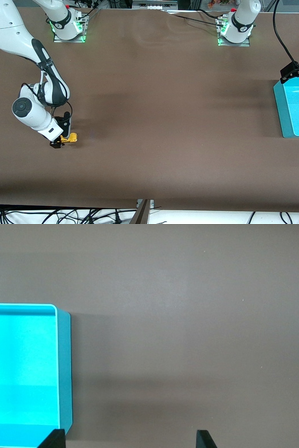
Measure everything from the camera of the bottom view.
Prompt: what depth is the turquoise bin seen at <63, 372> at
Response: approximately 508 millimeters

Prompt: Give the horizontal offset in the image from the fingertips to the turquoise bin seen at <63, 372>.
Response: 180 millimeters left

